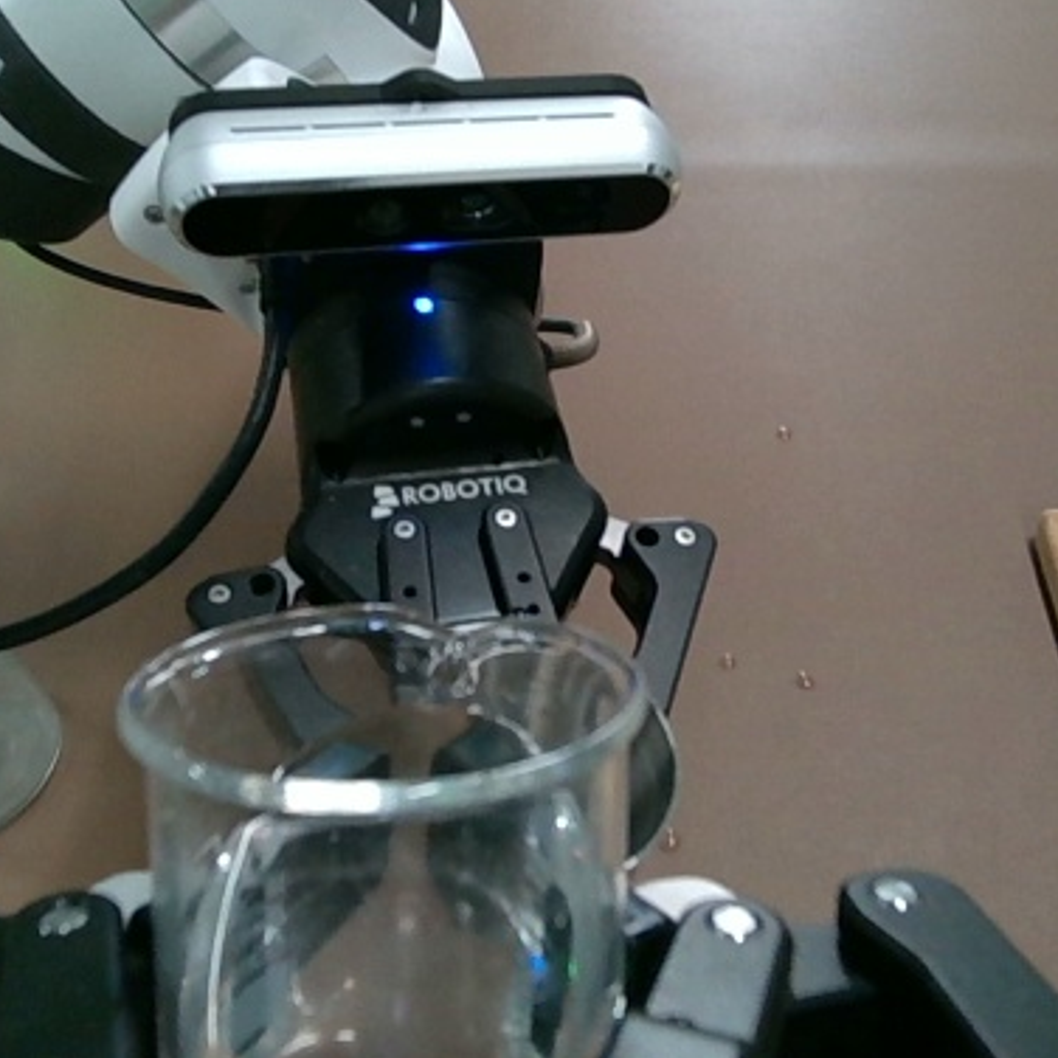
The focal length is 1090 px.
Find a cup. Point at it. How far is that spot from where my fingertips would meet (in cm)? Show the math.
Where the fingertips would meet: at (436, 823), depth ≈ 16.4 cm
Cup: at (392, 789), depth ≈ 10.8 cm
Ahead = object depth - fingertip depth = 10.8 - 16.4 = -5.6 cm
Right of the fingertips ≈ -0.1 cm
Down from the fingertips ≈ -2.4 cm
Straight-line distance = sqrt(ahead^2 + right^2 + down^2) = sqrt((-5.6)^2 + (-0.1)^2 + (-2.4)^2) = 6.1 cm
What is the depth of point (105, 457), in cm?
57.5
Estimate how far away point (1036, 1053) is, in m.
0.09
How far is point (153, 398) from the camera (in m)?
0.60
